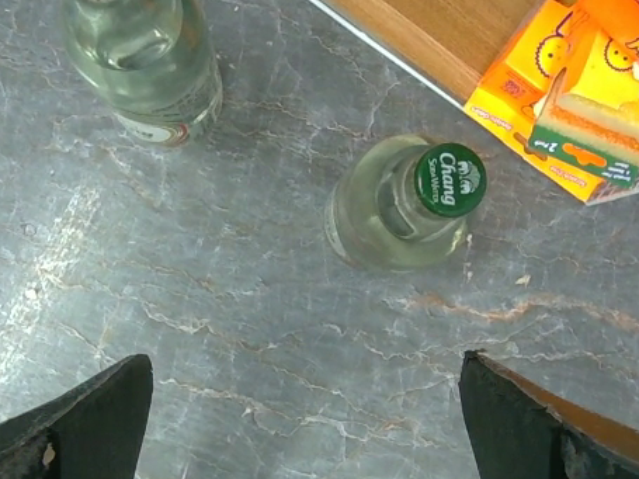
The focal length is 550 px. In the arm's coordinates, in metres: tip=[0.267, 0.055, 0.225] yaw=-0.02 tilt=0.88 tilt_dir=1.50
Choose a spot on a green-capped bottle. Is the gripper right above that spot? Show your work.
Green-capped bottle: pixel (138, 44)
Going straight down, the gripper lands at: (284, 326)
Gap right in the image: about -0.061 m
Gap up in the image: about 0.123 m
Image right, in the arm's axes = (cos(yaw), sin(yaw)) = (cos(-0.02), sin(-0.02)) = (1.000, -0.020)
Image up, in the arm's axes = (-sin(yaw), cos(yaw)) = (0.020, 1.000)
Move = gap right * image right + gap up * image up = -0.061 * (1.000, -0.020) + 0.123 * (0.020, 1.000) = (-0.059, 0.124) m
Goal = tip + move = (0.267, 0.055) + (-0.059, 0.124) = (0.208, 0.179) m
Length of the move = sqrt((-0.059)^2 + 0.124^2) = 0.137 m
Lined up (within 0.02 m)? 0.137 >= 0.02, so no
